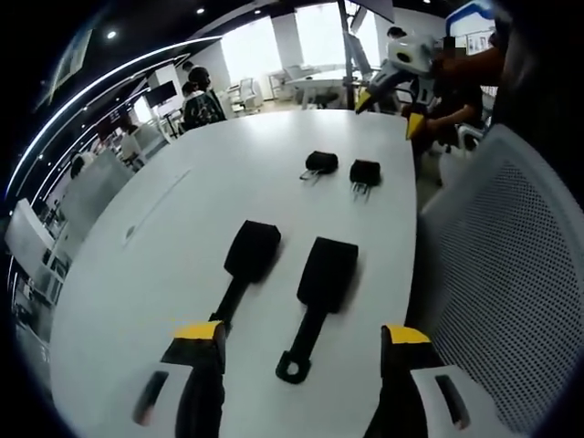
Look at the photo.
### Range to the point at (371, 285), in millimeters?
203 mm

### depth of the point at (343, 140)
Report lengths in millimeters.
414 mm

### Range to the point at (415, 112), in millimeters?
222 mm

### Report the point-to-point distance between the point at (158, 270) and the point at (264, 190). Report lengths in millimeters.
239 mm

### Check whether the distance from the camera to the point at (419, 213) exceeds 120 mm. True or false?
true

